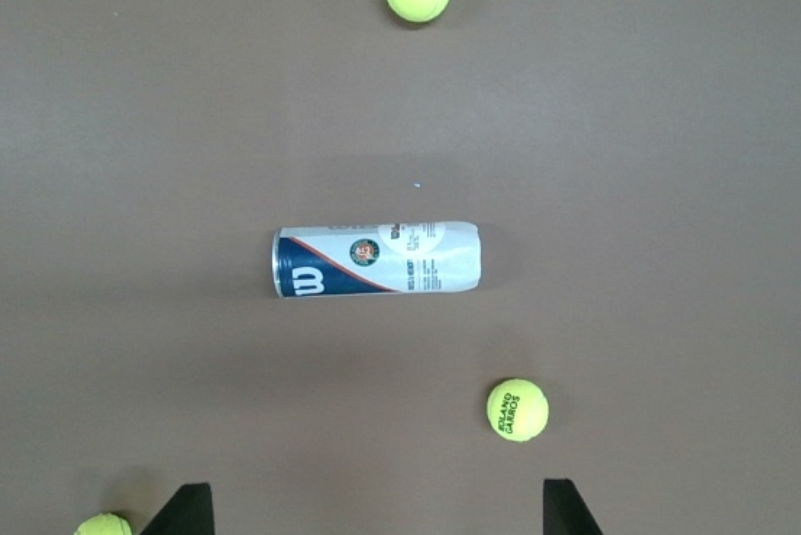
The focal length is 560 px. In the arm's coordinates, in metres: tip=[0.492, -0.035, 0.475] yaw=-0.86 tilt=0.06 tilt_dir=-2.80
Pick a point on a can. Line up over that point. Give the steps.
Can: at (401, 257)
Where the gripper would land: (409, 275)
Error right in the picture ≈ -0.008 m
Error up in the picture ≈ 0.019 m
Picture right, in the arm's axes = (cos(yaw), sin(yaw)) = (cos(-0.86), sin(-0.86)) = (0.652, -0.758)
Picture up, in the arm's axes = (-sin(yaw), cos(yaw)) = (0.758, 0.652)
Move = error right × picture right + error up × picture up = -0.008 × (0.652, -0.758) + 0.019 × (0.758, 0.652) = (0.009, 0.018) m
New position = tip + move = (0.492, -0.035) + (0.009, 0.018) = (0.501, -0.017) m
Distance to move = √(0.009² + 0.018²) = 0.02012 m
Already lined up (within 0.02 m)? 0.02012 ≥ 0.02, so no
